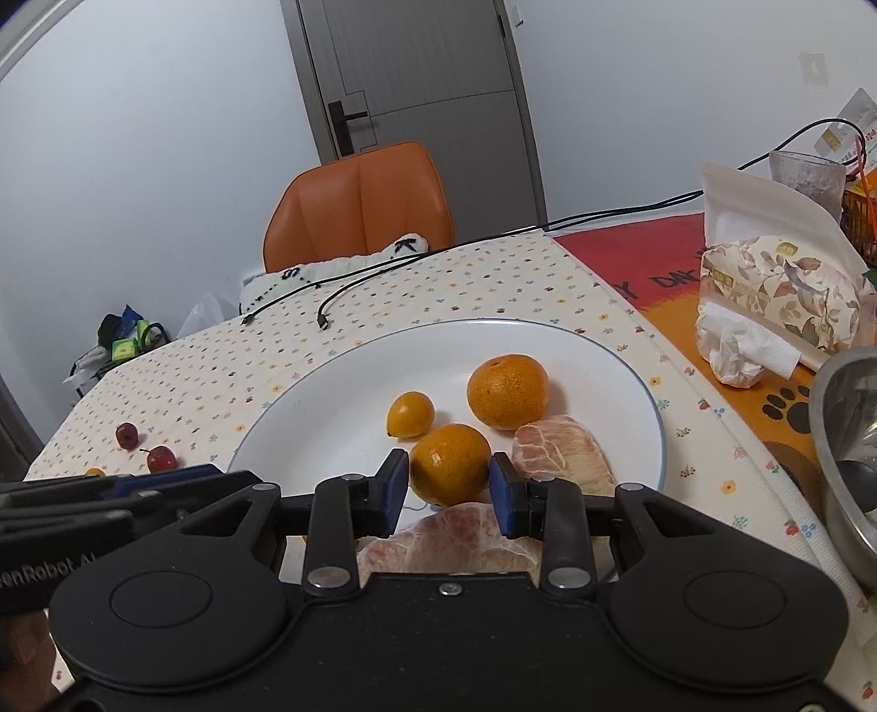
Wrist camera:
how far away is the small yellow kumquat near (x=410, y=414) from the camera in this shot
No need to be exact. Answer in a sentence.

The small yellow kumquat near (x=410, y=414) is at a depth of 218 millimetres.

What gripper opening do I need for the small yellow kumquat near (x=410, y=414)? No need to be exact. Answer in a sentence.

Measured across, the small yellow kumquat near (x=410, y=414) comes to 25 millimetres.

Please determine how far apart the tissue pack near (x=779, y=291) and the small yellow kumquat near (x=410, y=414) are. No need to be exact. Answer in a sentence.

As the crow flies, the tissue pack near (x=779, y=291) to the small yellow kumquat near (x=410, y=414) is 249 millimetres.

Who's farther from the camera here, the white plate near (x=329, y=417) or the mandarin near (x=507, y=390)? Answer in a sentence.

Measured from the camera, the farther of the white plate near (x=329, y=417) and the mandarin near (x=507, y=390) is the white plate.

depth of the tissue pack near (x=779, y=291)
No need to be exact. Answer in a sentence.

The camera is separated from the tissue pack near (x=779, y=291) by 202 millimetres.

